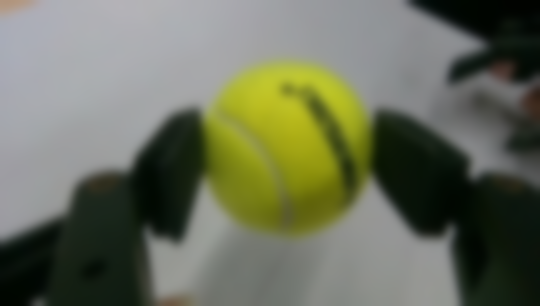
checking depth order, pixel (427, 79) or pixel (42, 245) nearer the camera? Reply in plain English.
Going with pixel (42, 245).
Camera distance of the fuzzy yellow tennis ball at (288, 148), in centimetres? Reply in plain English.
Roughly 8.0 centimetres.
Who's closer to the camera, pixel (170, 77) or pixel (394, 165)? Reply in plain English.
Going with pixel (394, 165).
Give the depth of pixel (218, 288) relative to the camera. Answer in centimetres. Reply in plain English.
Its depth is about 16.1 centimetres.
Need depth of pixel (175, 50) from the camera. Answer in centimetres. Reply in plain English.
About 25.3 centimetres.
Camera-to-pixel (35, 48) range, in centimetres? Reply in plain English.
Somewhere near 22.2 centimetres.
